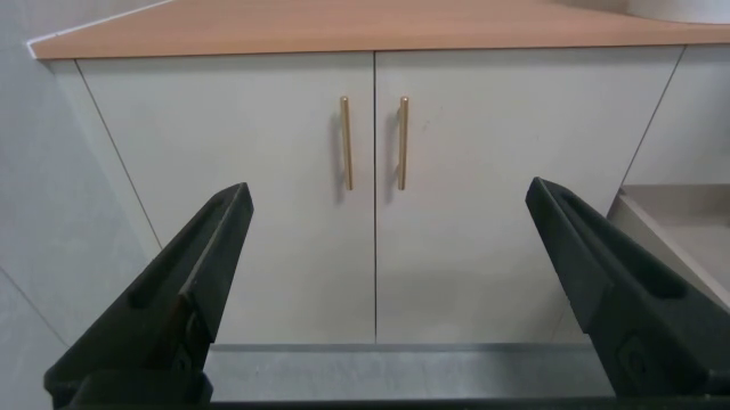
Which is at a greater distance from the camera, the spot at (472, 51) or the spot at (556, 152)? The spot at (556, 152)
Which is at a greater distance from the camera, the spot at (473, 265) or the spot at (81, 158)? The spot at (473, 265)
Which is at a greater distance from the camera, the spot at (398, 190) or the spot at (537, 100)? The spot at (398, 190)
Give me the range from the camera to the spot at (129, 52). Around 47.5 cm
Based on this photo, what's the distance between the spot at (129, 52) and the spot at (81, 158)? Around 18.8 cm
